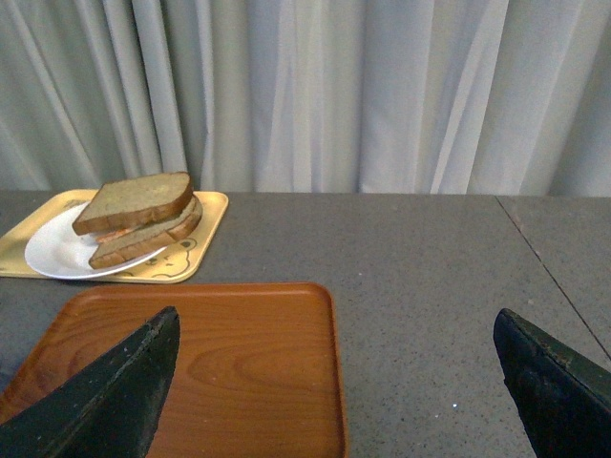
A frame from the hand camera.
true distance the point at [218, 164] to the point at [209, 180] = 3.4 cm
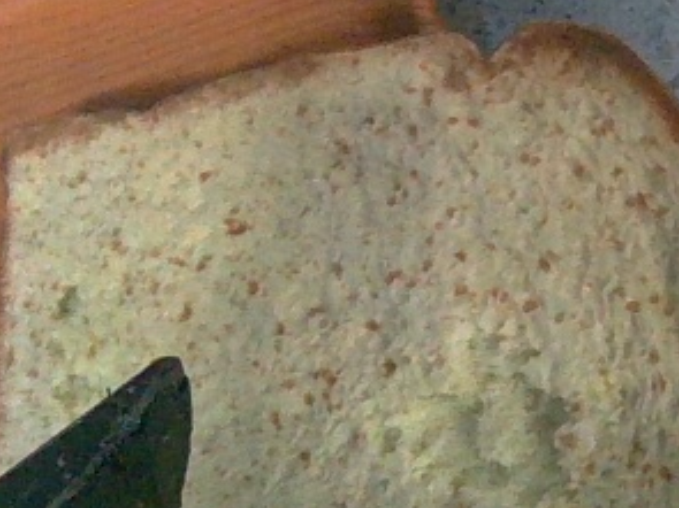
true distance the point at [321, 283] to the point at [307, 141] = 2.2 cm
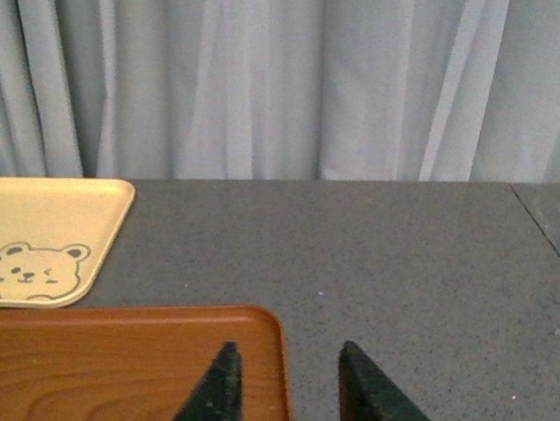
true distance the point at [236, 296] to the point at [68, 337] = 14.8 cm
